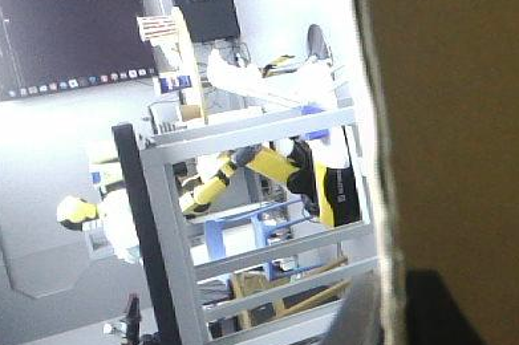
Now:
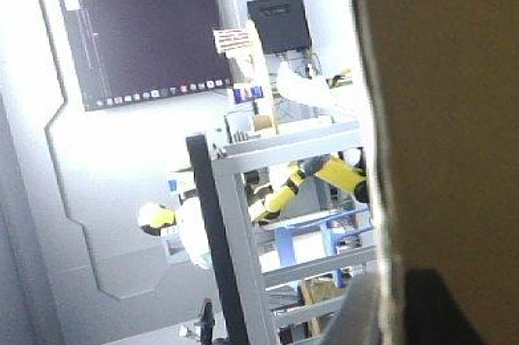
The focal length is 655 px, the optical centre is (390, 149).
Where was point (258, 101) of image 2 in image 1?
[185, 91]
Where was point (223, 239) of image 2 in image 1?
[153, 232]
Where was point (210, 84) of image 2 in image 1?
[132, 73]
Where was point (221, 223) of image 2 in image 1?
[150, 216]
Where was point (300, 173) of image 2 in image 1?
[231, 164]
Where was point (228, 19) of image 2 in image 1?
[151, 6]
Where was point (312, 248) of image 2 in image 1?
[242, 241]
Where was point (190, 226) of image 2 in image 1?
[115, 219]
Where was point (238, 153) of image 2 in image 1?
[167, 143]
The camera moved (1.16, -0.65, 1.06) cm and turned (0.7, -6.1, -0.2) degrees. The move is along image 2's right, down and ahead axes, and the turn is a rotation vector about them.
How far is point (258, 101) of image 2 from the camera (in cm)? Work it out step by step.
Same point in image 1: (185, 91)
Lens distortion: small
With the camera's turn undone = (185, 91) rotated by (-0.7, 6.1, 0.2) degrees = (260, 100)
Shift in x = 260 - 258 = 2 px, too small to triangulate
Estimated depth: about 380.3 cm
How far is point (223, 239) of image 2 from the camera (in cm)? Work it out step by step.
Same point in image 1: (153, 232)
Lens distortion: small
With the camera's turn undone = (153, 232) rotated by (-0.7, 6.1, 0.2) degrees = (229, 237)
Shift in x = 229 - 223 = 6 px, too small to triangulate
Estimated depth: about 182.3 cm
